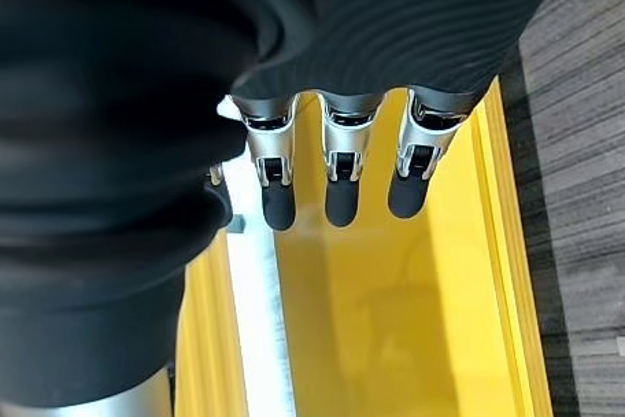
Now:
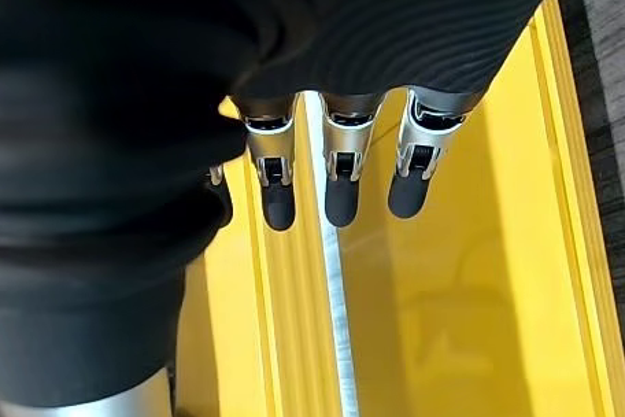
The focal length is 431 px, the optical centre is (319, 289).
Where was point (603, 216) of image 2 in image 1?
[521, 187]
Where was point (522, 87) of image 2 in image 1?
hidden
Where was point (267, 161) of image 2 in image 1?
on the gripper
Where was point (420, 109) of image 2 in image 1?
on the gripper
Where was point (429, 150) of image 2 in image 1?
on the gripper
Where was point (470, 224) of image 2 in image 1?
hidden
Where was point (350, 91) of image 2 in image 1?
on the gripper
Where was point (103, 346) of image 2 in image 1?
on the gripper
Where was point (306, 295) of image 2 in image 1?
hidden
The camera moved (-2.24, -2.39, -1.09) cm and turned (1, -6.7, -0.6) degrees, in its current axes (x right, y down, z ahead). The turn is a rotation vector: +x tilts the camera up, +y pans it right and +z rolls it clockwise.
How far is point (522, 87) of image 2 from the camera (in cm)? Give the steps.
In image 1: hidden, so can't triangulate
Estimated depth ≈ 37.5 cm
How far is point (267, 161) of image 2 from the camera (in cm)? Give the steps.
In image 1: it moves with the camera, so can't triangulate
Estimated depth ≈ 14.9 cm
